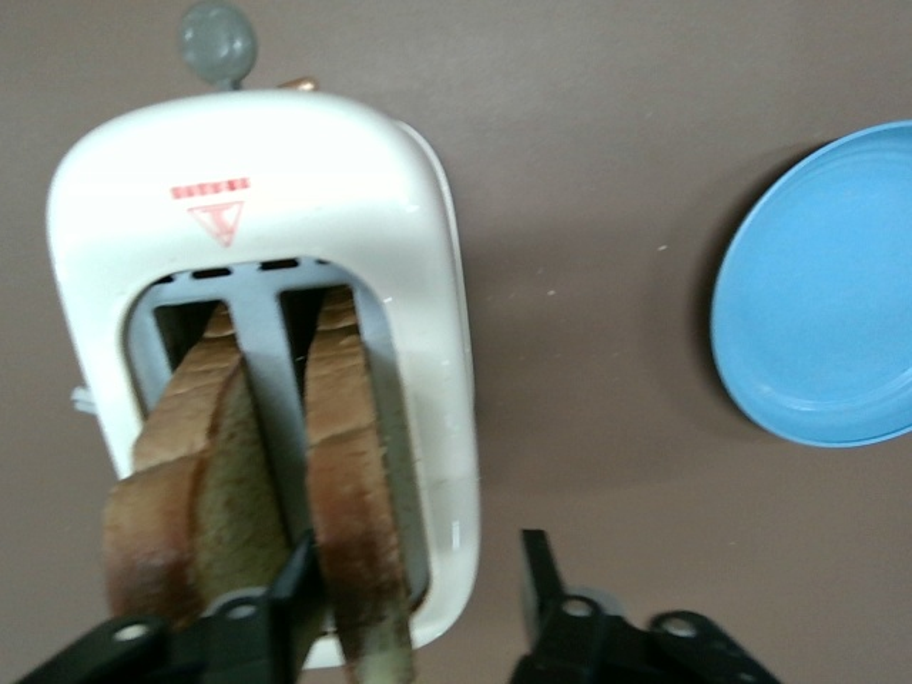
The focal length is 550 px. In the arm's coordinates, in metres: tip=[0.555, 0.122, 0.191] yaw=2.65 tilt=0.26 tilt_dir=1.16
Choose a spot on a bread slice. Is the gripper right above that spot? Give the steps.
Bread slice: pixel (352, 516)
Going straight down, the gripper lands at: (426, 557)
Offset right in the image ≈ -0.015 m
Offset up in the image ≈ 0.034 m
Image right, in the arm's axes = (cos(yaw), sin(yaw)) = (cos(2.65), sin(2.65)) = (-0.882, 0.472)
Image up, in the arm's axes = (-sin(yaw), cos(yaw)) = (-0.472, -0.882)
Move = offset right · image right + offset up · image up = -0.015 · (-0.882, 0.472) + 0.034 · (-0.472, -0.882) = (-0.003, -0.037) m
Goal = tip + move = (0.555, 0.122) + (-0.003, -0.037) = (0.552, 0.085) m
Distance to move = √((-0.003)² + (-0.037)²) = 0.037 m
Lined up (within 0.02 m)? 0.037 ≥ 0.02, so no
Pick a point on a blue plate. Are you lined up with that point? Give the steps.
Blue plate: pixel (812, 299)
Going straight down, the gripper lands at: (426, 557)
Offset right in the image ≈ 0.239 m
Offset up in the image ≈ 0.020 m
Image right, in the arm's axes = (cos(yaw), sin(yaw)) = (cos(2.65), sin(2.65)) = (-0.882, 0.472)
Image up, in the arm's axes = (-sin(yaw), cos(yaw)) = (-0.472, -0.882)
Move = offset right · image right + offset up · image up = 0.239 · (-0.882, 0.472) + 0.020 · (-0.472, -0.882) = (-0.220, 0.095) m
Goal = tip + move = (0.555, 0.122) + (-0.220, 0.095) = (0.335, 0.217) m
Distance to move = √((-0.220)² + 0.095²) = 0.240 m
Lined up (within 0.02 m)? 0.240 ≥ 0.02, so no
